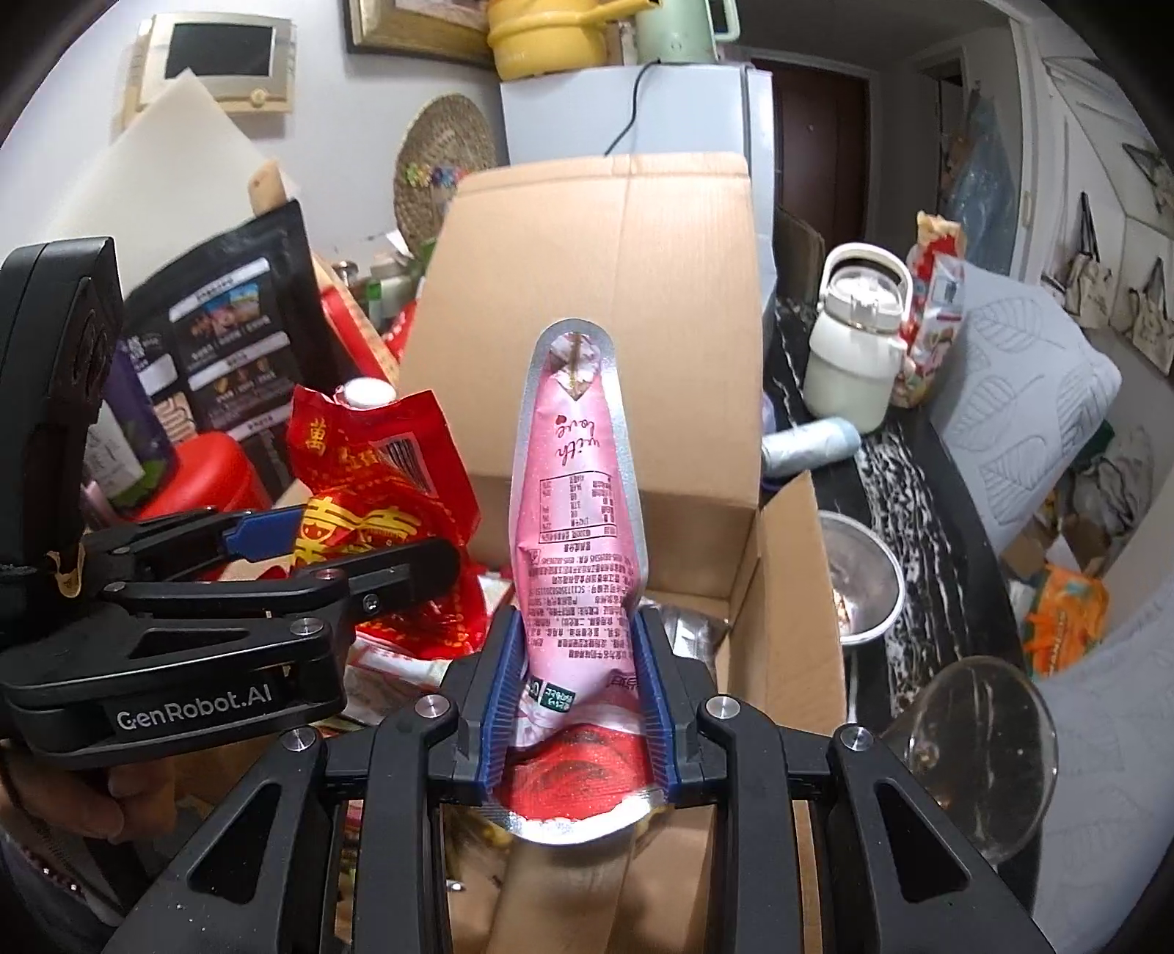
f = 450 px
[request] Discarding the one that sits higher in the picture, which of the tall pink snack pouch or the white kettle is kept?
[reply] the tall pink snack pouch
[request] If someone named the wrong side of the tall pink snack pouch for the white kettle from the camera's view, which side would the error say: right or left?
[reply] left
[request] Under the rule 'ignore the white kettle unless it is the farther of it and the tall pink snack pouch from the lens', is the white kettle ignored?
[reply] no
[request] Which direction, right or left, must x grow across the image so that the white kettle gets a smaller x than the tall pink snack pouch?
[reply] left
[request] Does the tall pink snack pouch miss out on being the less distant of it and the white kettle from the lens?
[reply] no
